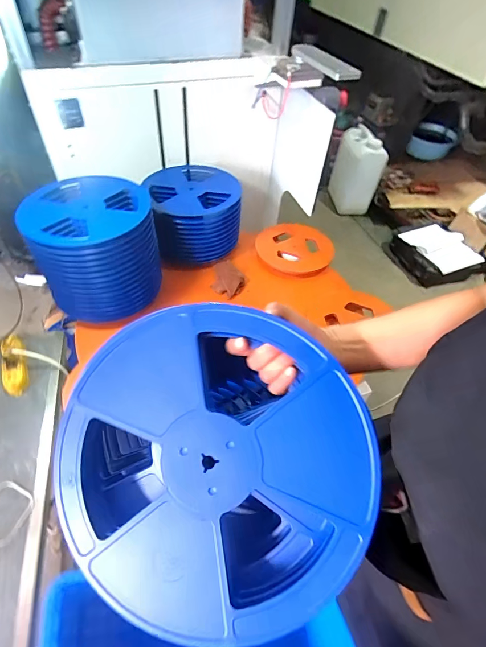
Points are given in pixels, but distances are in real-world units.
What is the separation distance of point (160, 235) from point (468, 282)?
177.9 cm

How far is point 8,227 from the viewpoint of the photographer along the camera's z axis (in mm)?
1676

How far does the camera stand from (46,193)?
93.0cm

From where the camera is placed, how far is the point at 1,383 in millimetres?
890

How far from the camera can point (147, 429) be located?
13.98 inches

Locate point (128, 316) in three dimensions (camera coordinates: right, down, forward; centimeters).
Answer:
(-33.9, -1.7, 101.3)

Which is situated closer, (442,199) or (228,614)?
(228,614)

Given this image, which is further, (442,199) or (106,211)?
(442,199)

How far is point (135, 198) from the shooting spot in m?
1.006

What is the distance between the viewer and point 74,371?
2.829 feet

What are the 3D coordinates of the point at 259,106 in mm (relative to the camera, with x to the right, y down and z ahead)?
(47, -707, 1221)

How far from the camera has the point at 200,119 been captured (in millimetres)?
1245

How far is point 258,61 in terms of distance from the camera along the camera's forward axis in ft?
3.749

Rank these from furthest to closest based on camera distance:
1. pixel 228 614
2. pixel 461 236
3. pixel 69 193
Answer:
pixel 461 236
pixel 69 193
pixel 228 614

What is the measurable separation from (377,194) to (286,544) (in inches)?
94.29

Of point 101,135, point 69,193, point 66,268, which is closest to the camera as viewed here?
point 66,268

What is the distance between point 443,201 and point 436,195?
0.198 feet

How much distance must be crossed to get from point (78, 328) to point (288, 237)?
2.532 ft

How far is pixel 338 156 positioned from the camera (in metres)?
2.405

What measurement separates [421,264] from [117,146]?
1.553 meters

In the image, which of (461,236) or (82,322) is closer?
(82,322)

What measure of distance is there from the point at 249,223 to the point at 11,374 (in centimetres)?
102.1

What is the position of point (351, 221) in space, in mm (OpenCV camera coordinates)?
(671, -629, 2307)
